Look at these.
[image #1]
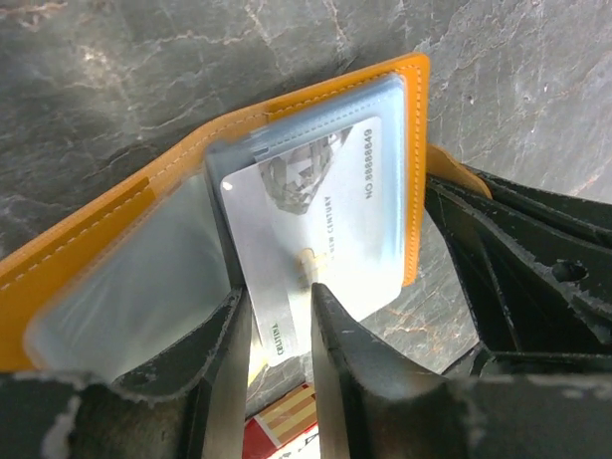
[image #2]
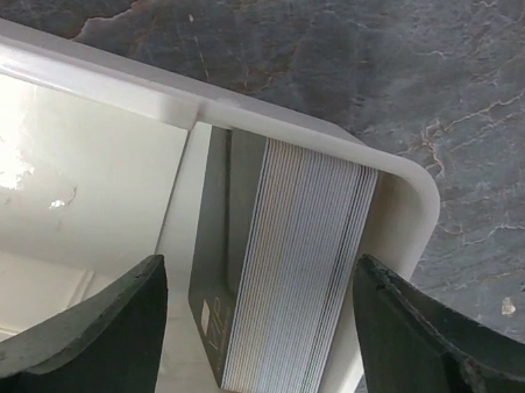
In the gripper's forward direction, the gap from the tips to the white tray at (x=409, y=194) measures 0.6 centimetres.
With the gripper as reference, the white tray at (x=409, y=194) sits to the right.
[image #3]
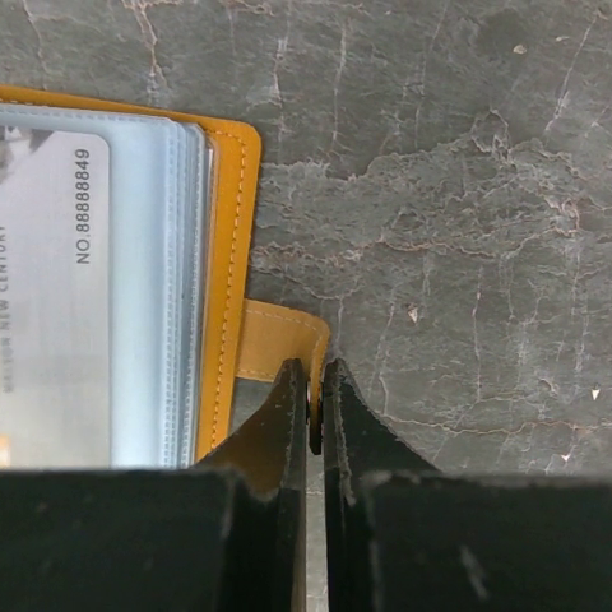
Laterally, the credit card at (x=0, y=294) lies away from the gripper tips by 6.9 centimetres to the left.
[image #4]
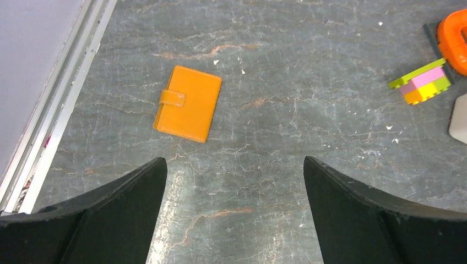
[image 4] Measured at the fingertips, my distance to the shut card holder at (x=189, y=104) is 22.0 centimetres.
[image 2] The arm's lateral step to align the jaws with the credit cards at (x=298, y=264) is 1.1 centimetres to the right.
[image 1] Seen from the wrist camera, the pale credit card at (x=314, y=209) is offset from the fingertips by 1.1 centimetres to the right.
